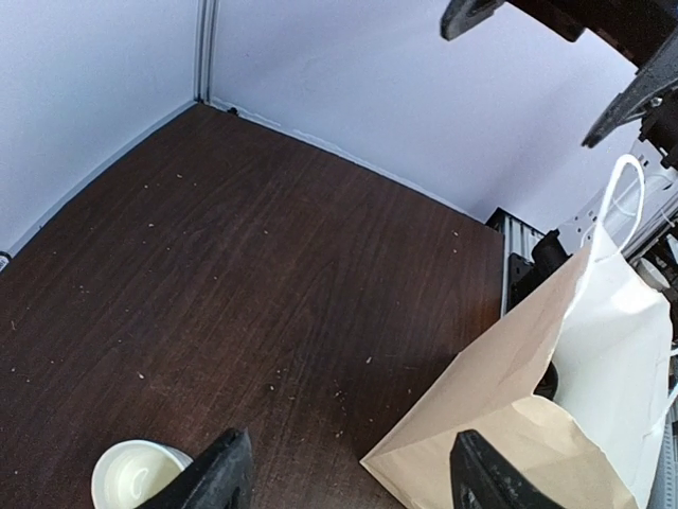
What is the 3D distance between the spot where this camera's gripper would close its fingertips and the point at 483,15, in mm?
213

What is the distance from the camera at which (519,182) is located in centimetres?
64.5

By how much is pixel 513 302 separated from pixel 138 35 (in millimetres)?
784

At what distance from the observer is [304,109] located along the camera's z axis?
2.256 feet

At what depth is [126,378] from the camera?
333mm

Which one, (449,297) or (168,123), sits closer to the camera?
(449,297)

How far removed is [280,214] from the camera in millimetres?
538

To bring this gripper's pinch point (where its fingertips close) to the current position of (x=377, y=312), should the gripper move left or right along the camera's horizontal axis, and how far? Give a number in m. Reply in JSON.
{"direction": "right", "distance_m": 0.038}

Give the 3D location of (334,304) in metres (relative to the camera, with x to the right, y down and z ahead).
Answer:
(-0.019, 0.053, 0.468)

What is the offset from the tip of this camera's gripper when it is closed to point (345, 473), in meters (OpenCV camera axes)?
(-0.004, 0.173, 0.248)

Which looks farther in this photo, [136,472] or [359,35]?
[359,35]

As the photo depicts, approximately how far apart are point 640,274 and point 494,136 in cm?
55.3

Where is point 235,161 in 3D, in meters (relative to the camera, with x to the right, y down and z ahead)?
(-0.197, -0.180, 0.585)

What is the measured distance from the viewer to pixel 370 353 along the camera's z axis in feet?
1.44

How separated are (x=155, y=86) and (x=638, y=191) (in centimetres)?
80.4

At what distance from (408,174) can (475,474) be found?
69.5 cm

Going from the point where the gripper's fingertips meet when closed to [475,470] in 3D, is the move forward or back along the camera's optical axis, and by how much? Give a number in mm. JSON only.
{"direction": "back", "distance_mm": 19}

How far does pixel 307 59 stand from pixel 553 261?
0.56 metres

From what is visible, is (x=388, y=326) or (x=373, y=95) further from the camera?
(x=373, y=95)

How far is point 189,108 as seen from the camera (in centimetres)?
65.1

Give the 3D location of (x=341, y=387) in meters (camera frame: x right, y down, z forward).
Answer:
(-0.008, 0.144, 0.402)

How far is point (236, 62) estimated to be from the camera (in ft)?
2.11

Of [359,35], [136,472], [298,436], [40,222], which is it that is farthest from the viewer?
[359,35]

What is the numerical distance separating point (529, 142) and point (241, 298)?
56.2 centimetres

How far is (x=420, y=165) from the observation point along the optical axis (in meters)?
0.70

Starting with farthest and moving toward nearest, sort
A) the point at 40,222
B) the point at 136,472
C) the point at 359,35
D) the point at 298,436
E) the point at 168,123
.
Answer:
1. the point at 168,123
2. the point at 359,35
3. the point at 40,222
4. the point at 298,436
5. the point at 136,472

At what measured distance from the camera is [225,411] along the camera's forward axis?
34.8 centimetres
